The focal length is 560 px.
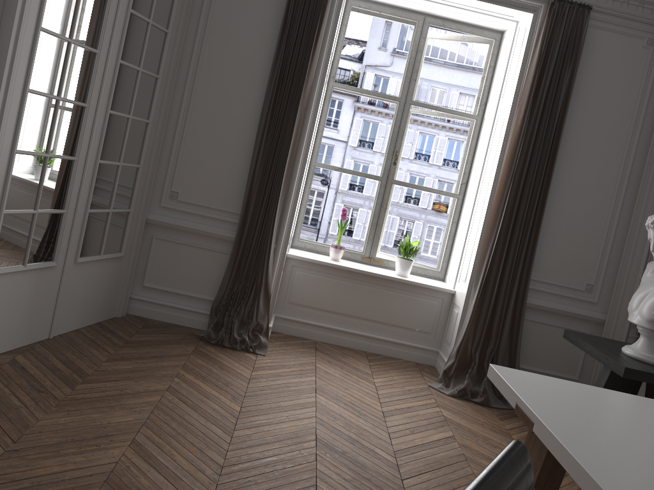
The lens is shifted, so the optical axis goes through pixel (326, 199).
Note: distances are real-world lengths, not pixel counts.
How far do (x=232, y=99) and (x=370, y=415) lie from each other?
2520mm

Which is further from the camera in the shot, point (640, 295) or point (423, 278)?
point (423, 278)

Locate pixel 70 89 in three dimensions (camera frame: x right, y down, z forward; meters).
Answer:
(-1.50, -0.64, 3.30)

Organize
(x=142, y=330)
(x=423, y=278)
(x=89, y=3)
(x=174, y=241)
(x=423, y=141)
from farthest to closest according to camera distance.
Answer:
(x=423, y=141), (x=423, y=278), (x=174, y=241), (x=142, y=330), (x=89, y=3)

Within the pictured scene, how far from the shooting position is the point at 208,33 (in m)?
4.38

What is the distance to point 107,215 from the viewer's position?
392 centimetres

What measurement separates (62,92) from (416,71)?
9.86 ft

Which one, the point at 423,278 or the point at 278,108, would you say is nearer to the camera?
the point at 278,108

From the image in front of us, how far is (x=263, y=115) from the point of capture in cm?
435

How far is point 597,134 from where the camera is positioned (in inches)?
177

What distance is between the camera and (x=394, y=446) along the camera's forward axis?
320 centimetres

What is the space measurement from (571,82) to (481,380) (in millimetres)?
2393

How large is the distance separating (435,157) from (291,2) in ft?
13.8

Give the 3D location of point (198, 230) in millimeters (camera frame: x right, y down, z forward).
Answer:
(-1003, 240, 4401)

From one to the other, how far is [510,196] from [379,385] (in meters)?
1.75

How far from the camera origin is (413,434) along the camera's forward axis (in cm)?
342

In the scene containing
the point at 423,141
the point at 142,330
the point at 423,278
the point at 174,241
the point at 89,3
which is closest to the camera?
the point at 89,3

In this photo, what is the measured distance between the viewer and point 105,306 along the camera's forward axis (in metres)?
4.14

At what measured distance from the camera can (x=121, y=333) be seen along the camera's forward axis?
157 inches

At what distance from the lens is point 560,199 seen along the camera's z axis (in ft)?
14.8

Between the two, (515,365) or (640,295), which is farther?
(515,365)

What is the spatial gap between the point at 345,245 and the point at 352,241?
11cm

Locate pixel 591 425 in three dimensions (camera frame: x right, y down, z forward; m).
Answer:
(0.95, 0.82, 2.04)
